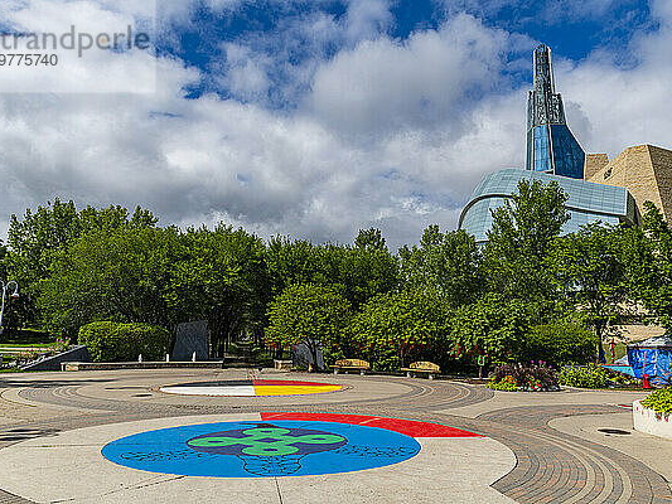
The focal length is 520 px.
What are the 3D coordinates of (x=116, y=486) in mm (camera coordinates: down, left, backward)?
(3051, 2843, -6788)

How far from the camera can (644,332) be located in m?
64.2

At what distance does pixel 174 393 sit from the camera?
18.2 metres

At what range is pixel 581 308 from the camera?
1462 inches

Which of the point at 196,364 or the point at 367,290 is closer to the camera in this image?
the point at 196,364

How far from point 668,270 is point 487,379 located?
14.2 metres

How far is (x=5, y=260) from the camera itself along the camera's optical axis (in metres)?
58.6

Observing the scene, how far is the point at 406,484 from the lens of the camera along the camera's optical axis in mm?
7098

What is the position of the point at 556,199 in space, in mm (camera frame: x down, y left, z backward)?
(-4330, -18307, -42839)

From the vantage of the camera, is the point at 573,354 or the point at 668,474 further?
the point at 573,354

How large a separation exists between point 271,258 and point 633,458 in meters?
34.0

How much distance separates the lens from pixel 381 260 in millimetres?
44693

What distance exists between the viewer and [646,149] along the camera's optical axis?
247 ft

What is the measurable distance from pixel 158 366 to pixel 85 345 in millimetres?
4833

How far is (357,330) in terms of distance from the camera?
30811mm

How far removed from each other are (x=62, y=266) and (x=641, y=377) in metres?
40.2

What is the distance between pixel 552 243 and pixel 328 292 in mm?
17503

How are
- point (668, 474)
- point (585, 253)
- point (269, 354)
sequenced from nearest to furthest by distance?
1. point (668, 474)
2. point (585, 253)
3. point (269, 354)

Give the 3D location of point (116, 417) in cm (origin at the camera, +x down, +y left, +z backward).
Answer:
(410, 542, -1295)

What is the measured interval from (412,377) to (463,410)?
37.6ft

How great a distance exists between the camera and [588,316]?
3355 cm

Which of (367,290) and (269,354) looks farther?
(269,354)

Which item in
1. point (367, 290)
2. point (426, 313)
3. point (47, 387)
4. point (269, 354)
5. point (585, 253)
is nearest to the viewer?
point (47, 387)
